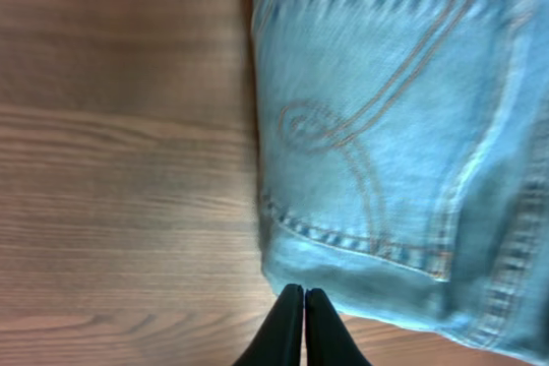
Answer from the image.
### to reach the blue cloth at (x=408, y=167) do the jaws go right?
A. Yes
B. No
A. Yes

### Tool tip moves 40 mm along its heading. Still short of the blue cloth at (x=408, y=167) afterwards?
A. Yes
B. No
A. Yes

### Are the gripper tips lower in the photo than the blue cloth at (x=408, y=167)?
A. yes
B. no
A. yes

